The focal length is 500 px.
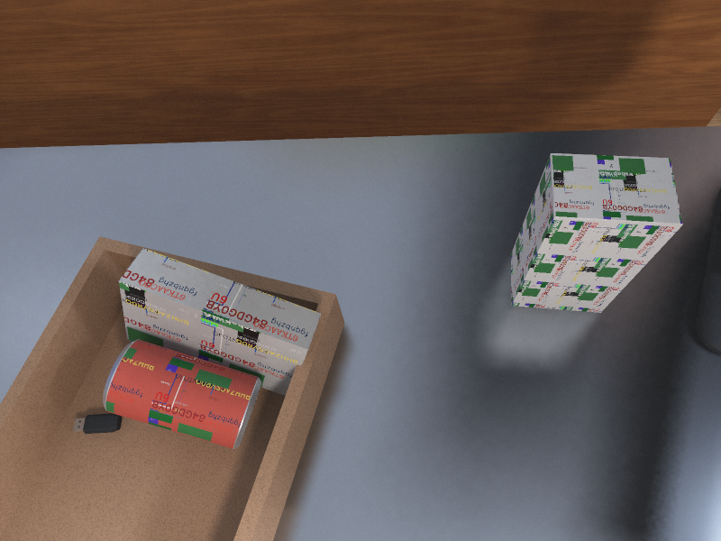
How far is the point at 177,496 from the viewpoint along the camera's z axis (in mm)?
470

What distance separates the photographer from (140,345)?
441 millimetres

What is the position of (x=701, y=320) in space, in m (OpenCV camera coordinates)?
(0.338, 0.050, 0.498)

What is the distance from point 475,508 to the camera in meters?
0.449

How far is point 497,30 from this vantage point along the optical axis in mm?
736

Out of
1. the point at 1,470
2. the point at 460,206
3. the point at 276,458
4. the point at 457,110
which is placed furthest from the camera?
the point at 457,110

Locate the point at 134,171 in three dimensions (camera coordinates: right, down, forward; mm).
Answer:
(-294, -129, 655)

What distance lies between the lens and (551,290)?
19.17 inches

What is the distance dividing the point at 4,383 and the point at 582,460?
59.1cm

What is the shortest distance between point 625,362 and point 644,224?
183 millimetres

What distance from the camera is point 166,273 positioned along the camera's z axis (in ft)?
1.402

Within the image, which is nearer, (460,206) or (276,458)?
(276,458)

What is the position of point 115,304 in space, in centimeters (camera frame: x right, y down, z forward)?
(-26.8, 3.7, 55.1)

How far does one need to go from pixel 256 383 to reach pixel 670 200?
366 mm

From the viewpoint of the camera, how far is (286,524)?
0.455m

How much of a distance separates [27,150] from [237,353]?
0.481 meters

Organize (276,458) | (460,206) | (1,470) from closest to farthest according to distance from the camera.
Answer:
(276,458) → (1,470) → (460,206)

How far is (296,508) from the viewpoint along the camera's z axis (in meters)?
0.461

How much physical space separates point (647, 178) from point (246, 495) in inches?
17.19

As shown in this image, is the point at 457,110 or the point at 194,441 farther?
the point at 457,110

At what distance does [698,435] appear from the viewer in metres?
0.460

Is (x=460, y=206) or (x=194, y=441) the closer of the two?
(x=194, y=441)

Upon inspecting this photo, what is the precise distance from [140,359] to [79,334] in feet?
0.410
